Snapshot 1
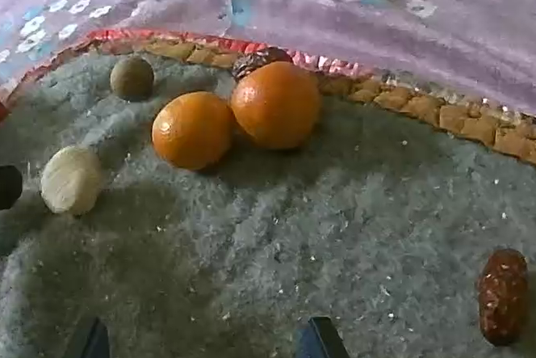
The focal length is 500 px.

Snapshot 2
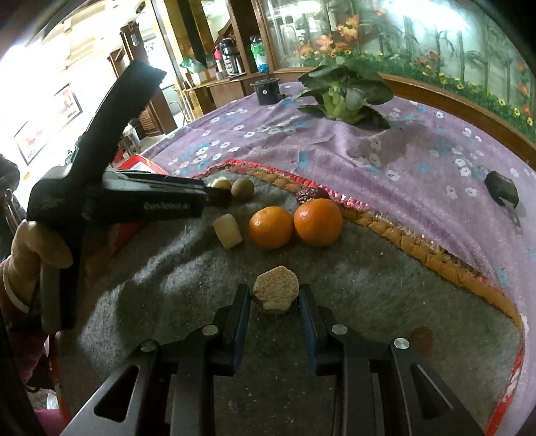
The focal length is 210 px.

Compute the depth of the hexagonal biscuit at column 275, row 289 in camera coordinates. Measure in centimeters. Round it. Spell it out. Eleven centimetres.
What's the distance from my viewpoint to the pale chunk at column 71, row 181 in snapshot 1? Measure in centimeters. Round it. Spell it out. Twenty centimetres.
